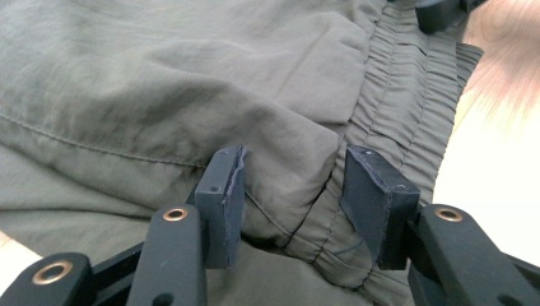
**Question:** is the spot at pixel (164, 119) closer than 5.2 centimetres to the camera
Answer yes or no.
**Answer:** no

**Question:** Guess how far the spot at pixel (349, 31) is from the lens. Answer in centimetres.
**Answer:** 15.2 centimetres

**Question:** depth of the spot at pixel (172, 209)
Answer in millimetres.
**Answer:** 68 millimetres

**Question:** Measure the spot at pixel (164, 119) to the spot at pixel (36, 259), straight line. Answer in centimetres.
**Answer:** 6.6 centimetres

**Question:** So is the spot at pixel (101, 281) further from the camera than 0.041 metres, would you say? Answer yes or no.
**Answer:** yes

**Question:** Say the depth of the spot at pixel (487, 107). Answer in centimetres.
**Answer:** 17.4 centimetres

